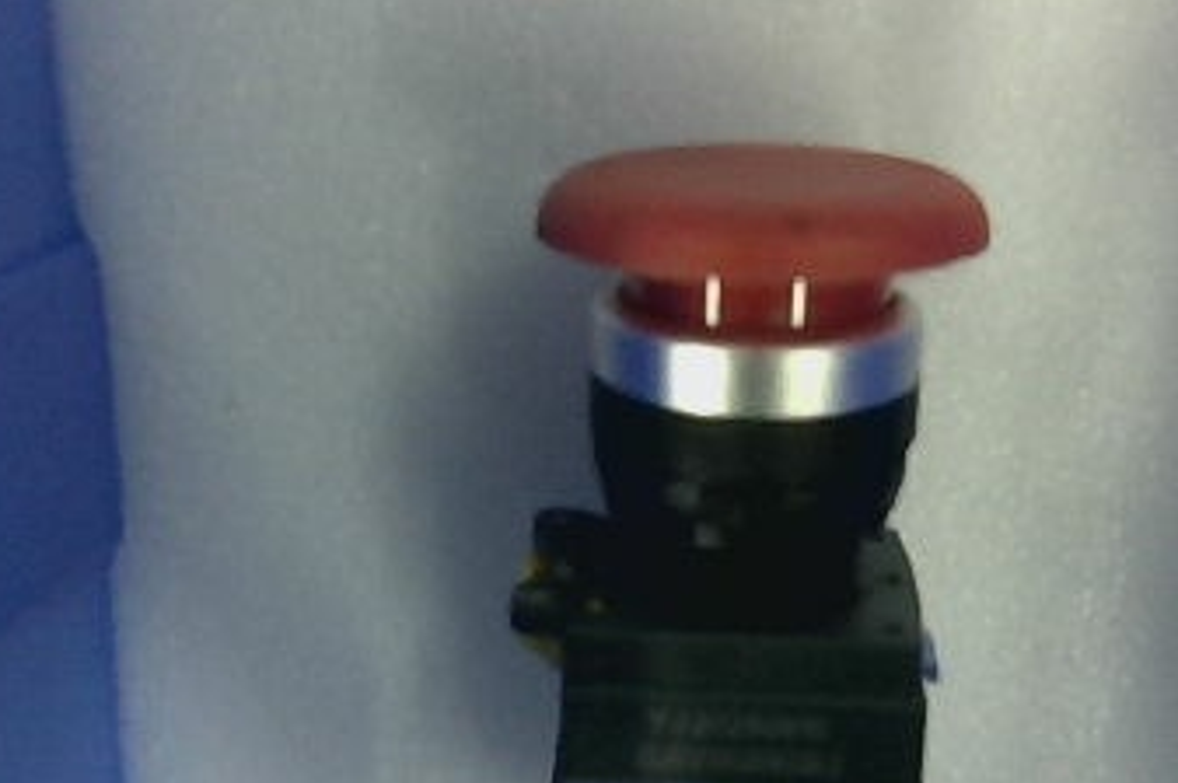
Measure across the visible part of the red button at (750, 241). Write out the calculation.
Physical span ≈ 3.8 cm
Endpoints: (543, 241), (987, 241)
Span in the image = 987 − 543 = 444 px
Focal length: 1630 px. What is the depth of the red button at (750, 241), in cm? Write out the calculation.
Distance from the camera = focal length × physical span / span in the image = 1630 × 3.8 / 444 = 14.0 cm
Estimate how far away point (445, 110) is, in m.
0.163
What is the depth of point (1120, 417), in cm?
16.9
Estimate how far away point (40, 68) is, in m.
0.159
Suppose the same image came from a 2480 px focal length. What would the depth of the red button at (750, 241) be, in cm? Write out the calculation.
Distance from the camera = focal length × physical span / span in the image = 2480 × 3.8 / 444 = 21.2 cm
